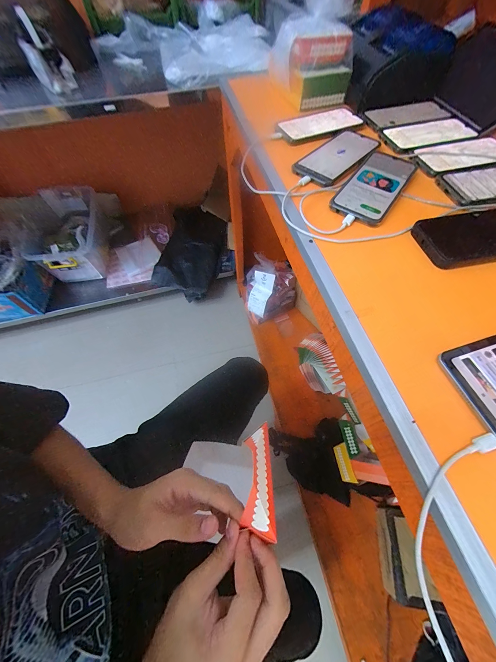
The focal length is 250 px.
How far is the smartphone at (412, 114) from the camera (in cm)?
49.7
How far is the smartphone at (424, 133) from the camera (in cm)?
46.4
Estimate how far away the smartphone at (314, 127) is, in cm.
48.4
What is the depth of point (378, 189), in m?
0.38
